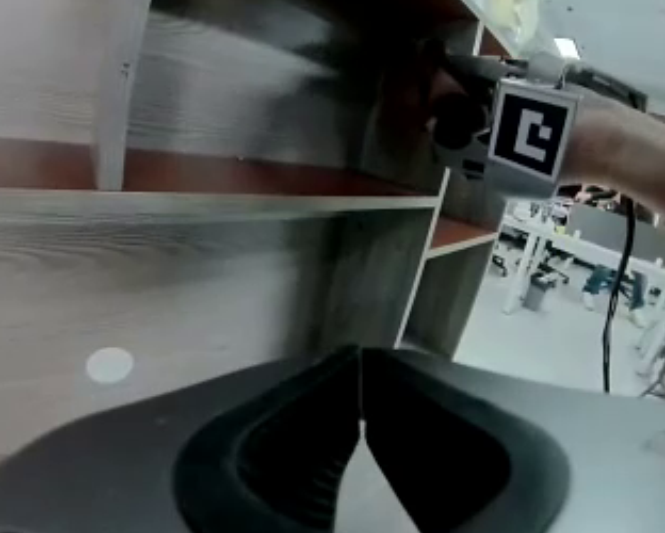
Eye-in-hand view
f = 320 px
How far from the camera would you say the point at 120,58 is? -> That's 11.1 centimetres.
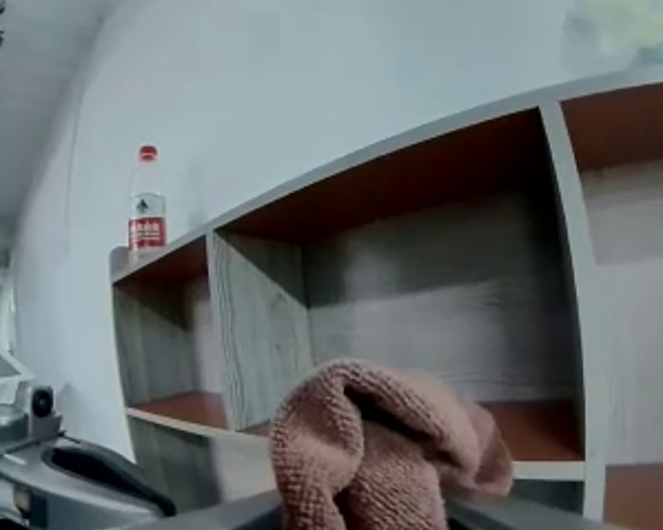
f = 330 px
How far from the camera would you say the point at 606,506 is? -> That's 15.5 centimetres.
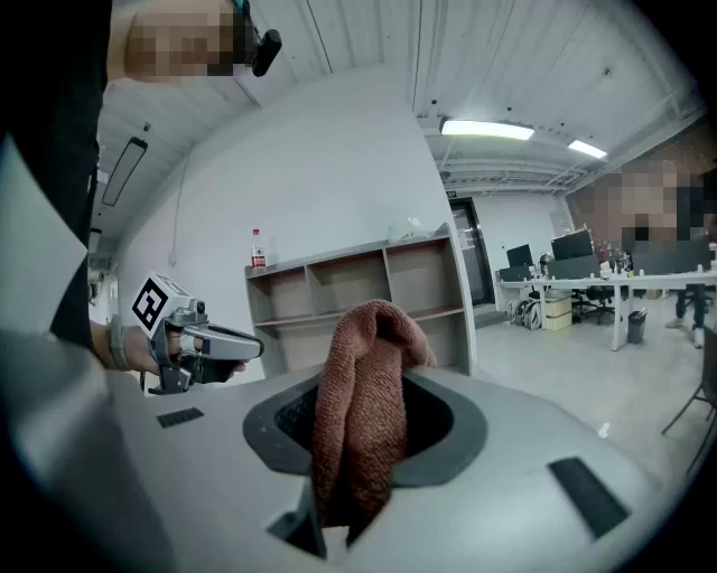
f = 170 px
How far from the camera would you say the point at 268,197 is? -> That's 82.1 centimetres.
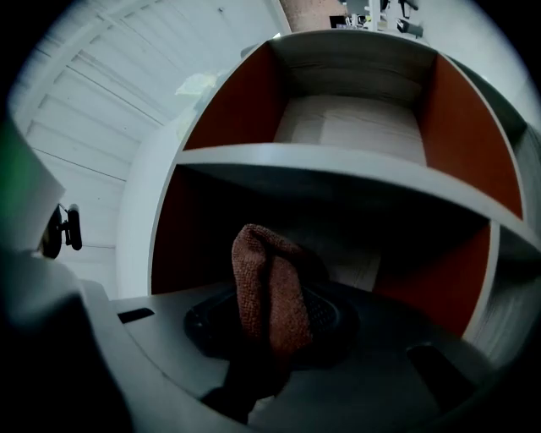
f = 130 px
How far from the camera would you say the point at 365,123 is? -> That's 16.1 centimetres.
